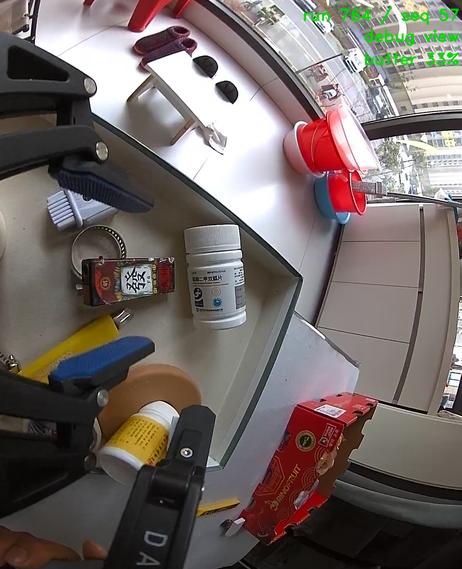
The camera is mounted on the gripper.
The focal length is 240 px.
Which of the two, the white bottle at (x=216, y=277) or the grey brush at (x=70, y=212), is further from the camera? white bottle
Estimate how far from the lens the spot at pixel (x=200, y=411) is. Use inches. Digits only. 4.6
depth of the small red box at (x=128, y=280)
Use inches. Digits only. 4.7
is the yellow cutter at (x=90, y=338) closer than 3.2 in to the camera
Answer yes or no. No
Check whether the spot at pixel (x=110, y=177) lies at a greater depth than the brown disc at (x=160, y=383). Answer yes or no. No
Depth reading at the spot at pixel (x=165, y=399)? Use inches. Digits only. 6.0
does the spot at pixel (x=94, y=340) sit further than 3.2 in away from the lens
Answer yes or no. Yes
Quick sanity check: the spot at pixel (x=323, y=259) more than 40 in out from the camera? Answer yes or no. Yes
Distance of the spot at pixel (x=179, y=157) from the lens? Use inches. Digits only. 28.7
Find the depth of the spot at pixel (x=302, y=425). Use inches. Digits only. 11.7
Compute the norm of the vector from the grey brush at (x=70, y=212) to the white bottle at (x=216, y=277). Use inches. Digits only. 3.8
